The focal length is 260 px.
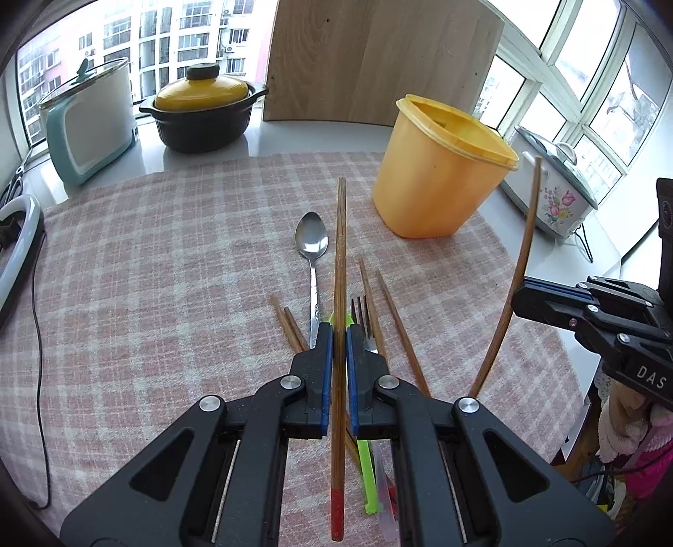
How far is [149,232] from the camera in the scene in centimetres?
22.1

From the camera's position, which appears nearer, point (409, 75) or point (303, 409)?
point (303, 409)

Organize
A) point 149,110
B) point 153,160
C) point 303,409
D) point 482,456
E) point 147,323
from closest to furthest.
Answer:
1. point 482,456
2. point 303,409
3. point 147,323
4. point 149,110
5. point 153,160

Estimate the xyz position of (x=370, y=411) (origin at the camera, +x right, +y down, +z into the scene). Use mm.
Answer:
(10, 45, 70)

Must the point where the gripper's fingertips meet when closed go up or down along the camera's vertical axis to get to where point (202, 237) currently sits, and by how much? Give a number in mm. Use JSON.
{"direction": "up", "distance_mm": 63}

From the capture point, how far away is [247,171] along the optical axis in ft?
1.01

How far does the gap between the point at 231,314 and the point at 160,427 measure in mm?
116

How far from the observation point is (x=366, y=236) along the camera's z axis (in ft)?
0.95

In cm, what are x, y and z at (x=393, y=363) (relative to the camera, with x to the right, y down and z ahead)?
(4.8, 8.5, 21.1)

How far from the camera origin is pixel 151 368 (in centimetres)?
15.4

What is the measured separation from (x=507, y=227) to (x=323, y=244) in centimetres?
35.9

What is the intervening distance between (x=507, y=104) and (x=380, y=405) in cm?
116.0

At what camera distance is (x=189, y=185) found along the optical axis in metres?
0.27

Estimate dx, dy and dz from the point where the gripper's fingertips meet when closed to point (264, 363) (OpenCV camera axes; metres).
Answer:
(-0.056, 0.041, 0.055)

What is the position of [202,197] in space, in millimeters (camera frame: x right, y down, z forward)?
(-156, -79, 265)

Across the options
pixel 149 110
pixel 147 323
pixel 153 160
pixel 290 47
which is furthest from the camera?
pixel 290 47

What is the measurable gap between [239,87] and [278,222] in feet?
0.74

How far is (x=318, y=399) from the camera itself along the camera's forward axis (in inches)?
2.90

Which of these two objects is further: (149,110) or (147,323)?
(149,110)

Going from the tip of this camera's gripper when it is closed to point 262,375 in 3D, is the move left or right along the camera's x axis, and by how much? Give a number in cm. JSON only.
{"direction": "left", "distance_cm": 5.7}

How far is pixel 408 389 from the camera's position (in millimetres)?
74

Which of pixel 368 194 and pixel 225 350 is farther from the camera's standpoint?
pixel 368 194

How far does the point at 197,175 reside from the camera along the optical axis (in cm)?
28.3

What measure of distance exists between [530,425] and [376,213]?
0.33 m

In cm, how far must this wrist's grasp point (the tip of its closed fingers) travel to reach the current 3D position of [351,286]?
11.8

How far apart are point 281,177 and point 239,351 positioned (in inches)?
8.72

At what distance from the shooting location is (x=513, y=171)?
218mm
